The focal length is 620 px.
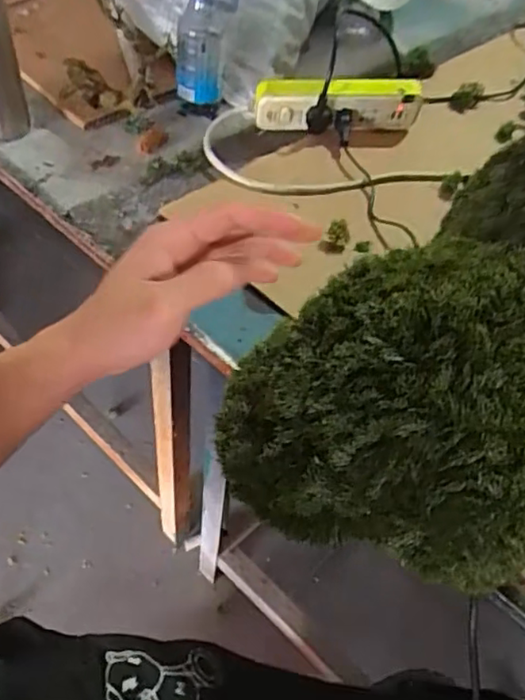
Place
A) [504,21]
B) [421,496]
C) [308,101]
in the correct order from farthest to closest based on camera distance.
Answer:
[504,21] > [308,101] > [421,496]

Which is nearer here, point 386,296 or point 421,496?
point 421,496

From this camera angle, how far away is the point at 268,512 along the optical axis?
446mm

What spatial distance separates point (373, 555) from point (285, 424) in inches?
32.10

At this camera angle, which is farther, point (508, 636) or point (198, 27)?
point (508, 636)

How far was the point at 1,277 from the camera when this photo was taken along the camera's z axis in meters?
1.808

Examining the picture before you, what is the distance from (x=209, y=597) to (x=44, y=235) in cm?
110.7

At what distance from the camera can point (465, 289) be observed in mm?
397

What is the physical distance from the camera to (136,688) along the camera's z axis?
0.427 metres

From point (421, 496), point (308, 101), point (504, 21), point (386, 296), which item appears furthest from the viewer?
point (504, 21)

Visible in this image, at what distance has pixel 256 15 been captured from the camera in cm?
83.8

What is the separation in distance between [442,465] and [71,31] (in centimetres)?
80.5

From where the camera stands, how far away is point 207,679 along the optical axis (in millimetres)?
449

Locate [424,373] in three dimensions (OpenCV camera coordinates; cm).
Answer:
(9.7, 1.5, 37.9)

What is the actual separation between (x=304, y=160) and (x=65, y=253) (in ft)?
3.642

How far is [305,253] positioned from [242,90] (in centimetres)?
32.6

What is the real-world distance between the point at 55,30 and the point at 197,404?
578mm

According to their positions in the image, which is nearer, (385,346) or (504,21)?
(385,346)

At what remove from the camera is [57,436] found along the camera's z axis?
4.361ft

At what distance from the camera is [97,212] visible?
2.322 feet

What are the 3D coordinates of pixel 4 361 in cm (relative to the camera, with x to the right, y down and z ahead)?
(-15.8, 0.8, 37.6)

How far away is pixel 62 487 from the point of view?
4.282 feet

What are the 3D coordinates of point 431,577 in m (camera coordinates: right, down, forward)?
(0.112, 0.152, 0.406)
